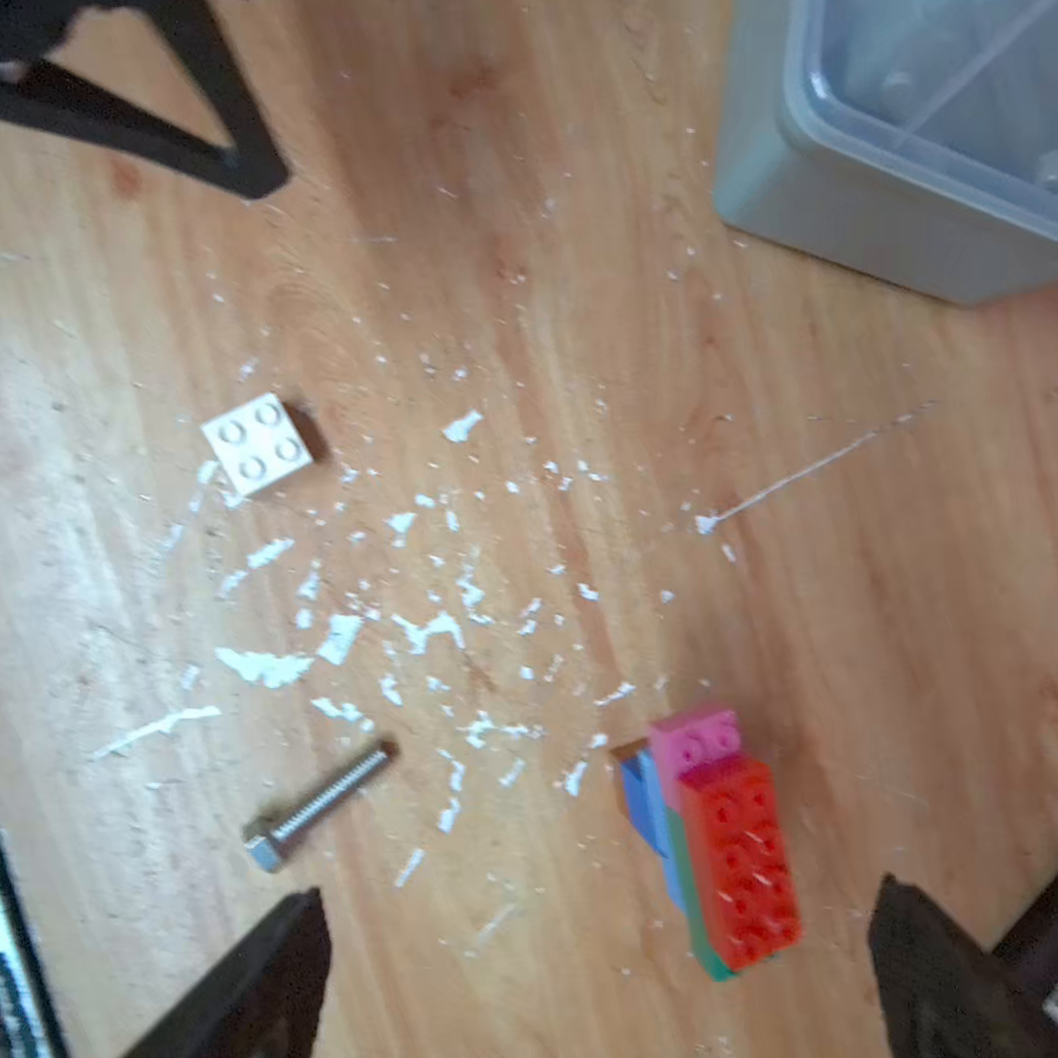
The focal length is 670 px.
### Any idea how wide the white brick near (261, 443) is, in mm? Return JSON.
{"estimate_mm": 37}

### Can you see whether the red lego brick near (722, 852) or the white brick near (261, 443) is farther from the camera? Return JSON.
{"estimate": "white brick"}

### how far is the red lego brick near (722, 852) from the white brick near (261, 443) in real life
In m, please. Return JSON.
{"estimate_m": 0.246}

